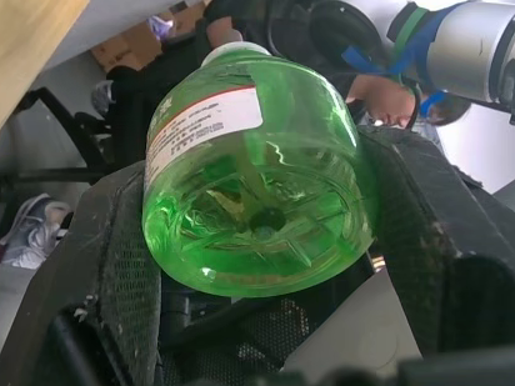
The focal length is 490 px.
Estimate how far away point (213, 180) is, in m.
0.08
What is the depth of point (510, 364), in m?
0.05
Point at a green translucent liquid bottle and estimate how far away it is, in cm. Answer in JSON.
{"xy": [261, 197], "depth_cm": 8.6}
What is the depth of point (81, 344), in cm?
6.3
